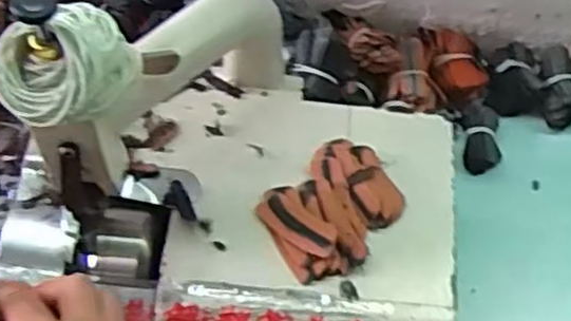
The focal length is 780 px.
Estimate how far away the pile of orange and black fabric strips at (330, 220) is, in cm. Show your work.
Edge pixels: (276, 248), (388, 175)
True size ≈ 10.5 cm
Size in pixels = sqrt((388 - 276)^2 + (248 - 175)^2) = 134 px
Distance from the camera = focal length * true size / size in pixels = 780 * 10.5 / 134 = 61.1 cm
